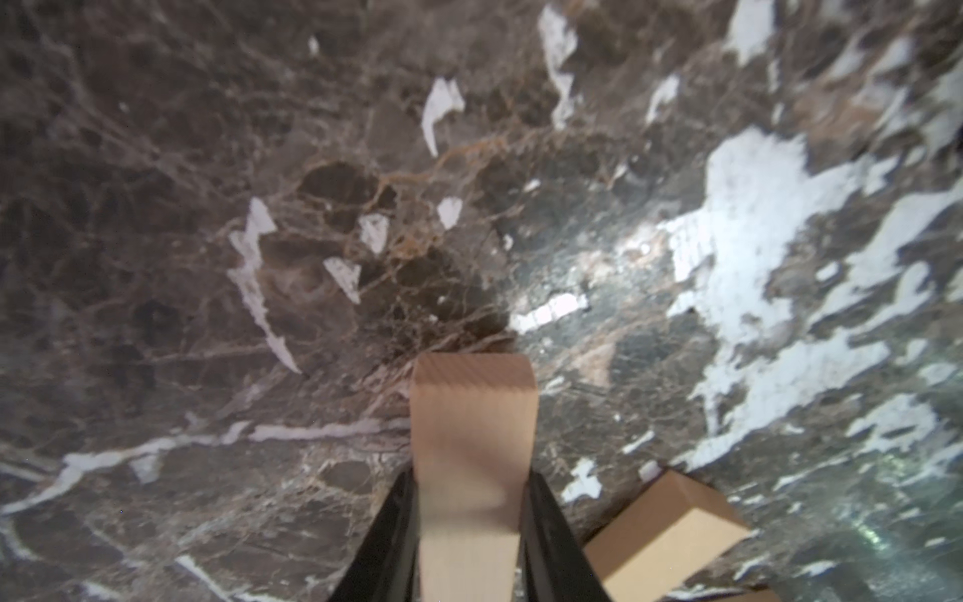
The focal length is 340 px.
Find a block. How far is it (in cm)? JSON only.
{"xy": [473, 394], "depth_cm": 7.5}
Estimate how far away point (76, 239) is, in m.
0.071
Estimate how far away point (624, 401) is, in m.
0.103
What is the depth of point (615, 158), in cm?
7.2
